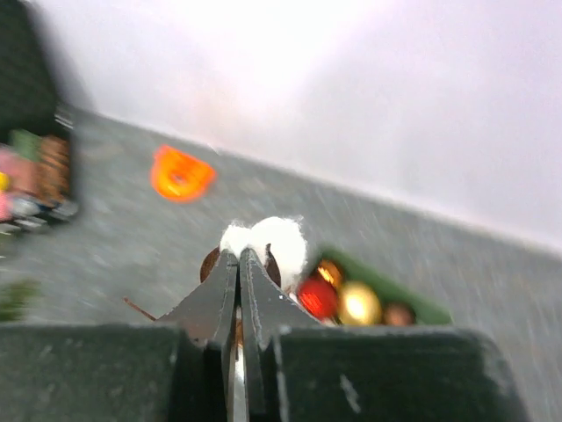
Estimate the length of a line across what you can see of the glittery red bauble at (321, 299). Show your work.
Actual span ≈ 5.3 cm
Edge pixels: (304, 282), (335, 313)
Apparent span = √((335 − 304)² + (313 − 282)²) = 44 px
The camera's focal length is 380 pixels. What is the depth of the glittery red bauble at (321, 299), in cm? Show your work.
Depth = focal length × actual span ÷ apparent span = 380 × 5.3 ÷ 44 = 45.8 cm
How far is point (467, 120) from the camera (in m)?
0.483
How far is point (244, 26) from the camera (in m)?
0.503
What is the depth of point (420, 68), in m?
0.457
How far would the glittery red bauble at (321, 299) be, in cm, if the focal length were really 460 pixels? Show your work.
Depth = focal length × actual span ÷ apparent span = 460 × 5.3 ÷ 44 = 55.4 cm
